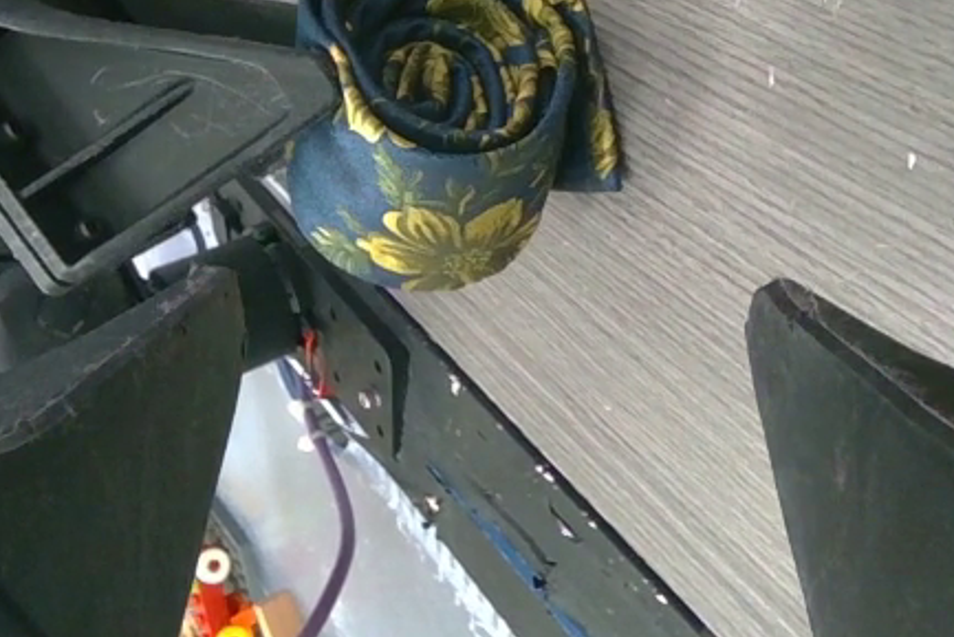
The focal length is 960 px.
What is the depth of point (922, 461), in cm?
8.8
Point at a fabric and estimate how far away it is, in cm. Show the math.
Position in the image: (468, 126)
Edge pixels: (340, 104), (611, 104)
Size in the image = 611 - 340 = 271 px
True size ~ 6.8 cm
Distance = focal length * true size / size in the image = 960 * 6.8 / 271 = 24.1 cm
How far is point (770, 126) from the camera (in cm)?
20.5
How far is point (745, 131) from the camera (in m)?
0.21
